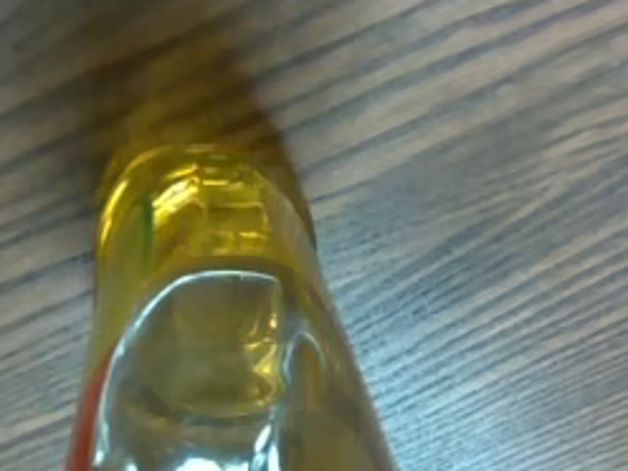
how much deeper in the frame is point (598, 426) than point (616, 112)
Give it in cm. Leave out the unit.
3.1

depth of point (401, 370)
Give it in cm. Leave out the unit.
20.1

camera to point (74, 332) distance pls
Give it in cm. Leave out the unit.
18.4

What's the depth of point (543, 411) in this frame in cm? Leave out the unit.
21.1

Is point (391, 391) less than 30 centimeters out from the lens?
yep

Depth estimate for point (411, 378), please. Give it in cm. Leave out the unit.
20.2

Please determine how far apart point (391, 391) and point (74, 332) are. Give it in cm. Leave out the unit.
7.7

